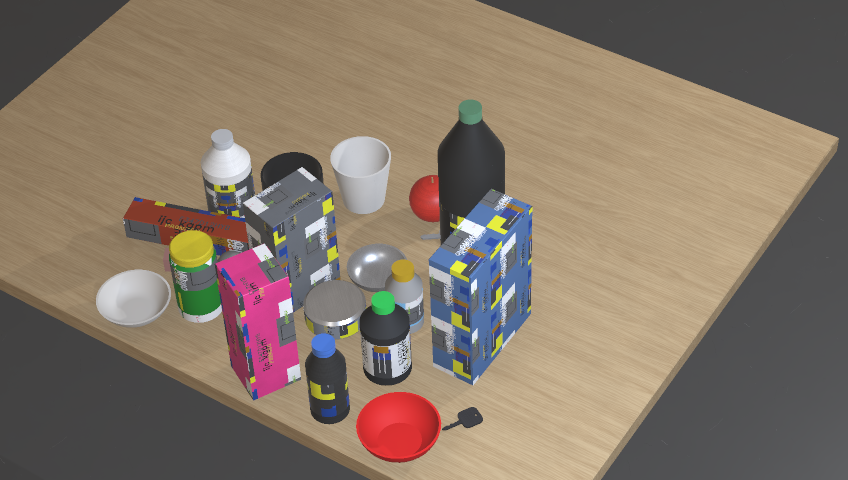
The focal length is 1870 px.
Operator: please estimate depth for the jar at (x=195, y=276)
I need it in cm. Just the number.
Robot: 249
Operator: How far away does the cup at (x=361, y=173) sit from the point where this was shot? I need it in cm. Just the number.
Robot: 272
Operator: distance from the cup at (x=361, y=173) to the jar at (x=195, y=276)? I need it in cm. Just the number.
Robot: 35
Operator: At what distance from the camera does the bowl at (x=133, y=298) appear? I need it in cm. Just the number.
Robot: 259
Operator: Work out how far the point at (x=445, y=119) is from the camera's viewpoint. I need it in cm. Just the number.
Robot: 283
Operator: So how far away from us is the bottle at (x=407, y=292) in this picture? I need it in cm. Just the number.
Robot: 248
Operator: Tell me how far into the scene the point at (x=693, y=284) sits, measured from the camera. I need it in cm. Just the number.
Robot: 258
